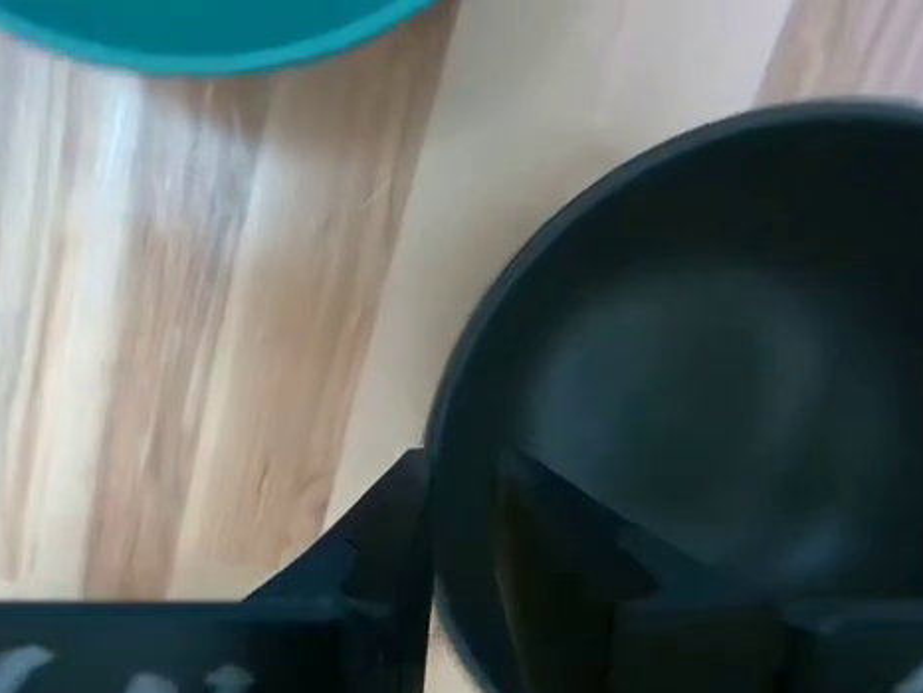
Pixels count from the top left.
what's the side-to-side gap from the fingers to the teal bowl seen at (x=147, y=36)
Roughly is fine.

left by 57 mm

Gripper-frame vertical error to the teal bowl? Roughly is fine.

up by 72 mm

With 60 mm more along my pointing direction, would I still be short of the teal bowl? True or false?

false

